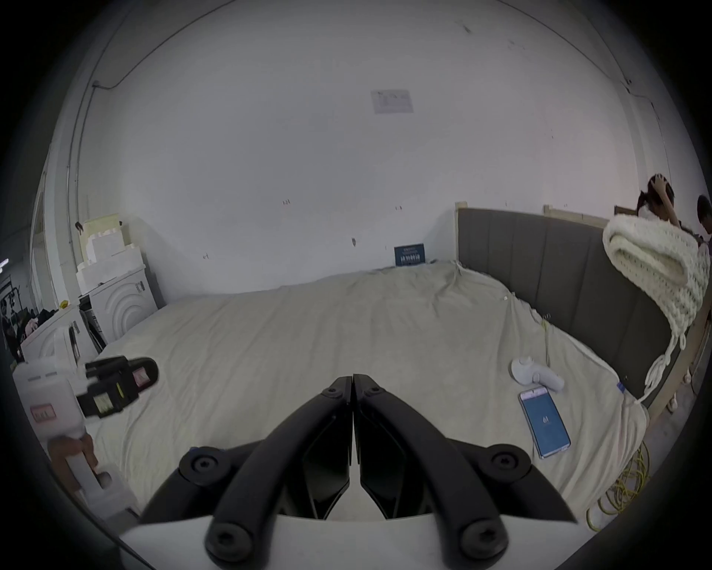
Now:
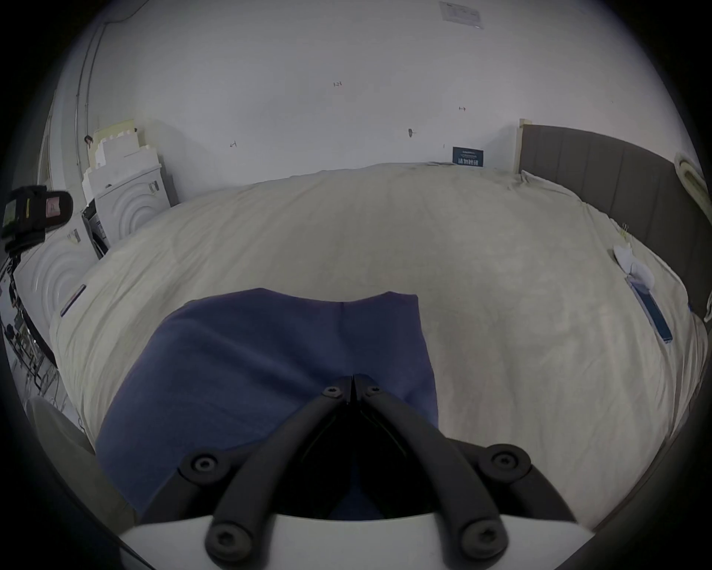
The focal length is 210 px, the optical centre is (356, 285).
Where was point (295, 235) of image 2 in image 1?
[246, 392]
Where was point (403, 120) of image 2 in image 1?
[346, 230]
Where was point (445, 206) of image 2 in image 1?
[351, 355]
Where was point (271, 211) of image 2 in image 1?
[233, 358]
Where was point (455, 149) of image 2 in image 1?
[396, 249]
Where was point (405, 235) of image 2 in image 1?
[309, 396]
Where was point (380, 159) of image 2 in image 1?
[330, 268]
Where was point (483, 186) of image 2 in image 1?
[403, 307]
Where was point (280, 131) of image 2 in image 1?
[243, 247]
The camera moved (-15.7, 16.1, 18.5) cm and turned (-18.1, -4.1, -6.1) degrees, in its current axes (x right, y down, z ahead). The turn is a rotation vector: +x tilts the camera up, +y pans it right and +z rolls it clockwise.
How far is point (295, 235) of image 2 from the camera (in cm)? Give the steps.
In image 1: (246, 392)
Lens distortion: too large to triangulate
Depth: about 31.4 cm
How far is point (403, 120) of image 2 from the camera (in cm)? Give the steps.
In image 1: (346, 230)
Lens distortion: too large to triangulate
Depth: about 80.9 cm
